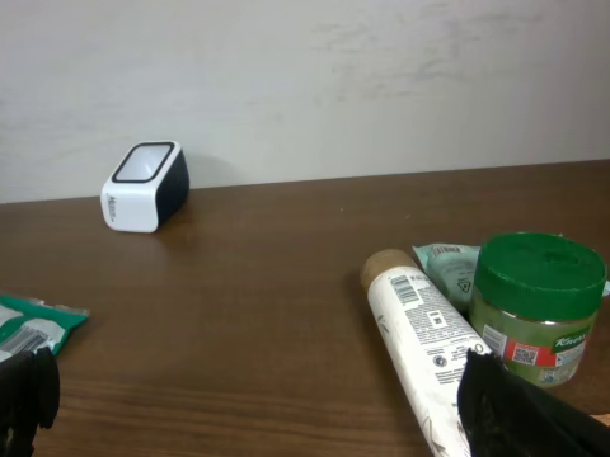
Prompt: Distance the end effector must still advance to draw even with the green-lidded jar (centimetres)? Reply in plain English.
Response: Around 13.2 cm forward.

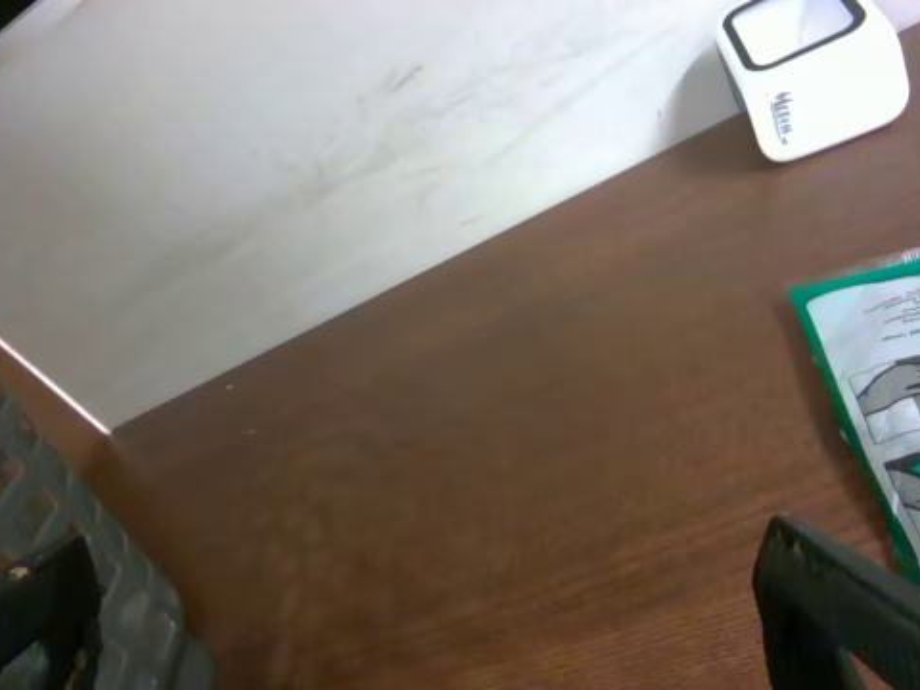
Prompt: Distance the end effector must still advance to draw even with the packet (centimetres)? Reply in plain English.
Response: Around 17.1 cm forward.

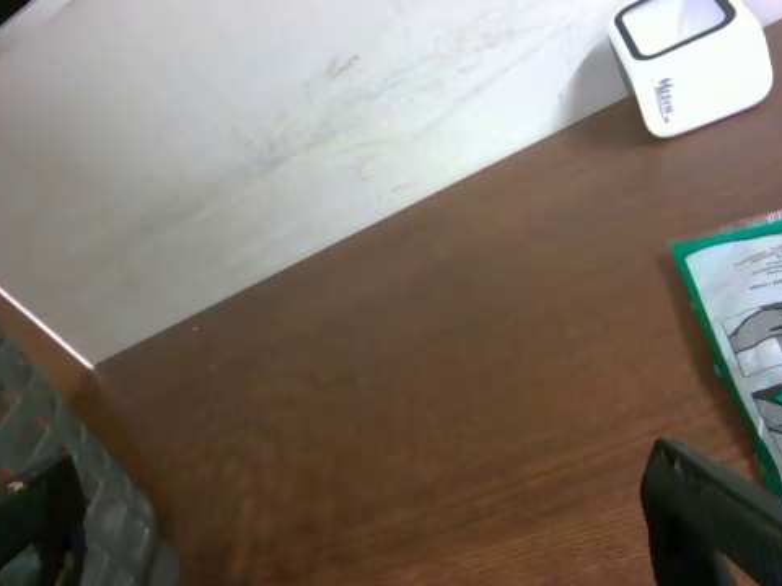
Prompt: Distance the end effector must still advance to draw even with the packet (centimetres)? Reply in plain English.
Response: Around 17.1 cm forward.

